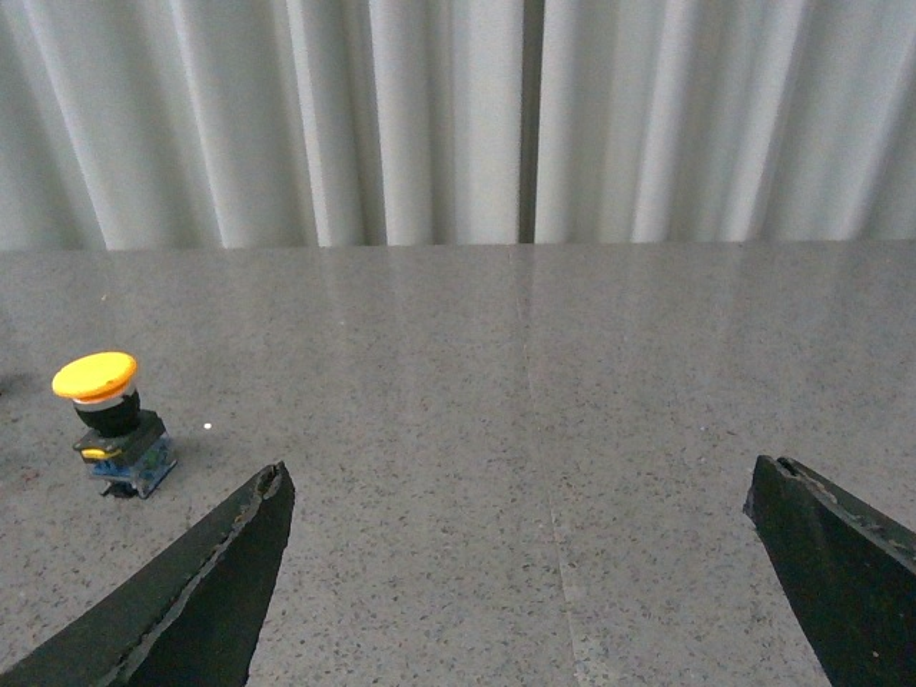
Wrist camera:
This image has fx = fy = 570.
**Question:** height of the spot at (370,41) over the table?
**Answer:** 0.213 meters

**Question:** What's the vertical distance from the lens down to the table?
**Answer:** 0.233 meters

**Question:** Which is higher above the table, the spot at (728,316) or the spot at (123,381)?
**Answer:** the spot at (123,381)

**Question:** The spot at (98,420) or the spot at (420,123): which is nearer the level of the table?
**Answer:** the spot at (98,420)

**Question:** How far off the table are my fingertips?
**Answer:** 0.162 meters

